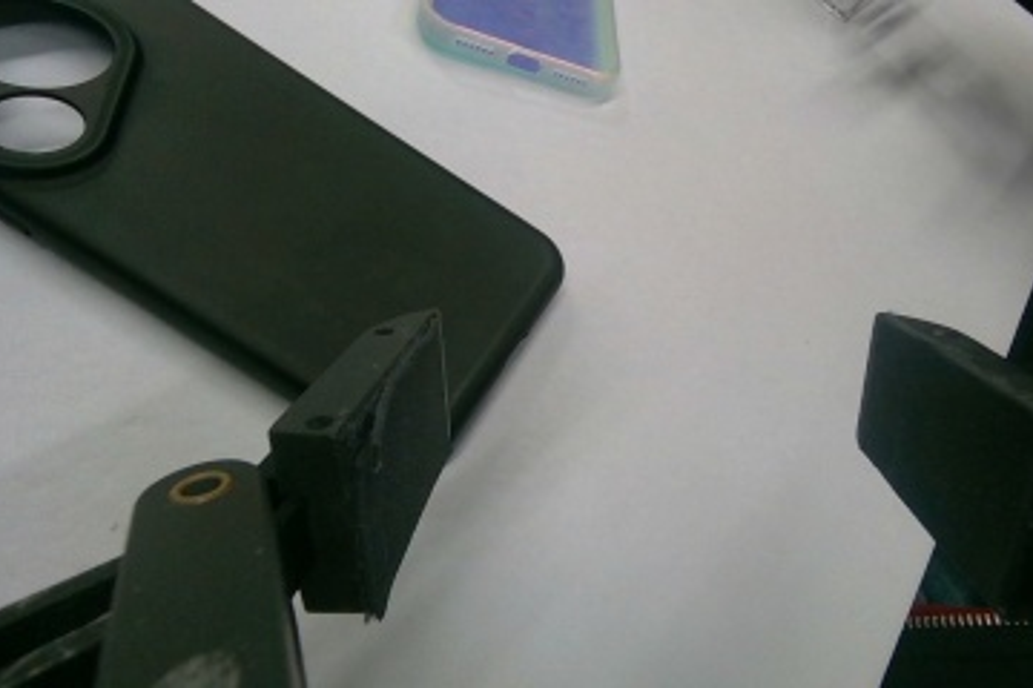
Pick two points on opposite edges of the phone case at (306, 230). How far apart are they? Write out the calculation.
Real size ≈ 12.0 cm
Endpoints: (58, 88), (511, 348)
Size in the image = sqrt((511 - 58)^2 + (348 - 88)^2) = 522 px
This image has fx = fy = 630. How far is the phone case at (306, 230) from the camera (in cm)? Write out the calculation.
Depth = focal length * real size / size in the image = 630 * 12.0 / 522 = 14.5 cm
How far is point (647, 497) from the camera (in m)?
0.16
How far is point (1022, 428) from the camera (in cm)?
6.9
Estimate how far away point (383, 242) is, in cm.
15.8
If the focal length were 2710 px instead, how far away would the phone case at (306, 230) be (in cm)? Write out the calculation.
Depth = focal length * real size / size in the image = 2710 * 12.0 / 522 = 62.3 cm
